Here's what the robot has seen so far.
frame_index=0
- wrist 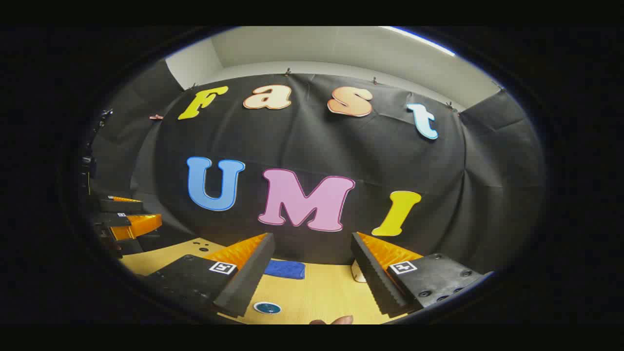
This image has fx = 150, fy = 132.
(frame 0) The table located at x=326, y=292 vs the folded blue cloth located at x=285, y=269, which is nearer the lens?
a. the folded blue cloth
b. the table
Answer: b. the table
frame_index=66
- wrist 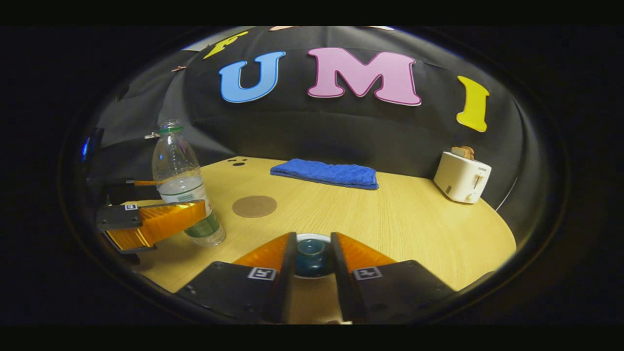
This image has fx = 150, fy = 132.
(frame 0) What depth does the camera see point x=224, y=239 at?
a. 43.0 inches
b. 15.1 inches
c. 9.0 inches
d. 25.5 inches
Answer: d. 25.5 inches
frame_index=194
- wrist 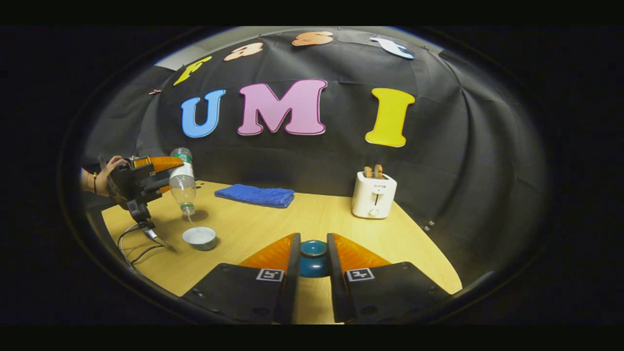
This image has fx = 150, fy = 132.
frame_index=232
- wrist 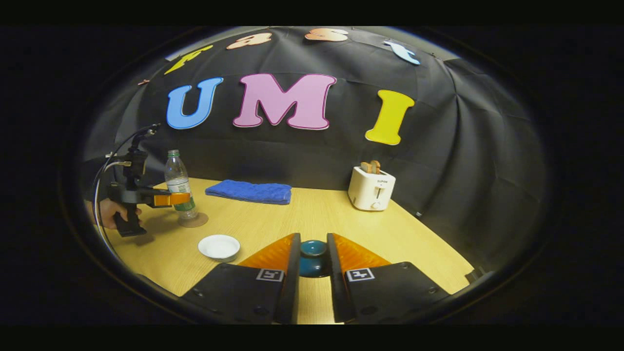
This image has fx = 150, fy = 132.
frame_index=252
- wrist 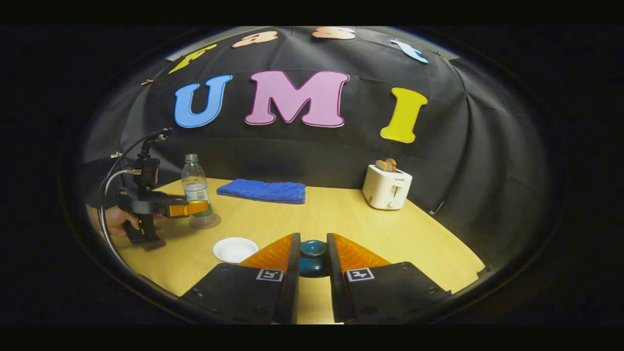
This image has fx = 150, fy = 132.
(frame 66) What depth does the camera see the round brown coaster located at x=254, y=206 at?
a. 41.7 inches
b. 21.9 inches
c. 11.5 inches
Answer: c. 11.5 inches
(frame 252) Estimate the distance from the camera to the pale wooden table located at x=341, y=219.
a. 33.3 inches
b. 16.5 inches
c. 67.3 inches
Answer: b. 16.5 inches
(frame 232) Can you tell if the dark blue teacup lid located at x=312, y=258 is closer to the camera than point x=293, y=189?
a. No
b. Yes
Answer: b. Yes
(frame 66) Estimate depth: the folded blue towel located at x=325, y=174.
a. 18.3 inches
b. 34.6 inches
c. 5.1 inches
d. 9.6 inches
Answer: a. 18.3 inches
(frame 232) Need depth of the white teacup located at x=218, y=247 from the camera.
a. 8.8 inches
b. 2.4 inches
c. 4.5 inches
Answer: a. 8.8 inches
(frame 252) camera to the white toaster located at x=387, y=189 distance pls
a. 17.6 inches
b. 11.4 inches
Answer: a. 17.6 inches
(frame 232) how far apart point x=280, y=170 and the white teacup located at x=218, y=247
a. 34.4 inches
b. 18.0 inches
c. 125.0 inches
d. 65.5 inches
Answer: b. 18.0 inches
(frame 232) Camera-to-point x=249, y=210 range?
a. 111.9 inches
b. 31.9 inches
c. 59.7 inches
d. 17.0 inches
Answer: d. 17.0 inches
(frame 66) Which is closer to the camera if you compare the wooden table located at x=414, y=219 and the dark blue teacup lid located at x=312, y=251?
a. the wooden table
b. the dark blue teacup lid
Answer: b. the dark blue teacup lid
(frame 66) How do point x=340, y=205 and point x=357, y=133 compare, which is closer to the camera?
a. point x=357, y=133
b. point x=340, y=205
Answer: b. point x=340, y=205
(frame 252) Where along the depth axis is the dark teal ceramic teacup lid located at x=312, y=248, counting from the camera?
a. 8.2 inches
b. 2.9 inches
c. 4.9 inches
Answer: c. 4.9 inches
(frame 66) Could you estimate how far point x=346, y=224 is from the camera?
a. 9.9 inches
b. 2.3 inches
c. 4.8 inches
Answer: a. 9.9 inches
